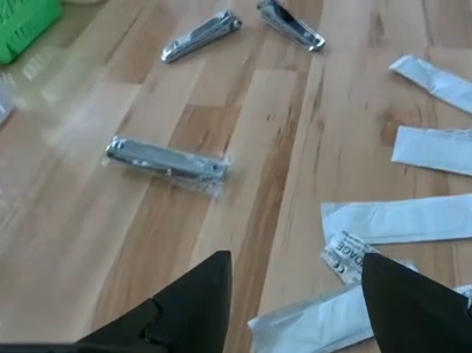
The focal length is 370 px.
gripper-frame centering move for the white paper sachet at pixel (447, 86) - 12.4 centimetres to the right / 4.8 centimetres up.
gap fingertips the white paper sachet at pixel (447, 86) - 23.3 centimetres.
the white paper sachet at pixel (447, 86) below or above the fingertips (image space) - Above.
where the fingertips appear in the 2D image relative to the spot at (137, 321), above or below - Above.
